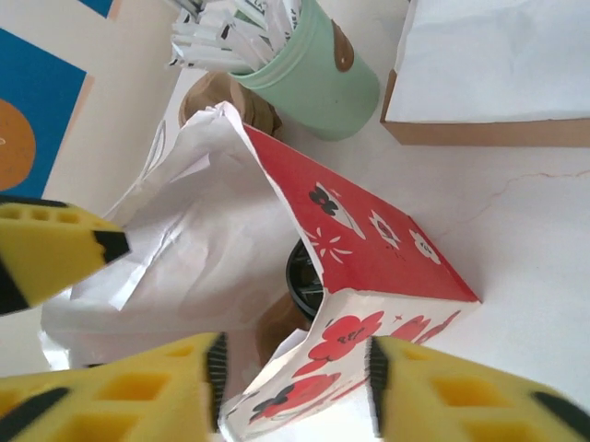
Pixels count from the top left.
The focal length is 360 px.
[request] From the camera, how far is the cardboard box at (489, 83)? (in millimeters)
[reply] 307 millimeters
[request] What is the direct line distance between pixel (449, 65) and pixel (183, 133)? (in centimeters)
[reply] 26.8 centimeters
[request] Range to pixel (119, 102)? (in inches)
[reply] 29.1 inches
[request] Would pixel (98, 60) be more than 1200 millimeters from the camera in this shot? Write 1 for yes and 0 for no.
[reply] 0
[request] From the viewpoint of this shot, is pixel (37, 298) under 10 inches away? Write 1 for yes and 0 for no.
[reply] 1
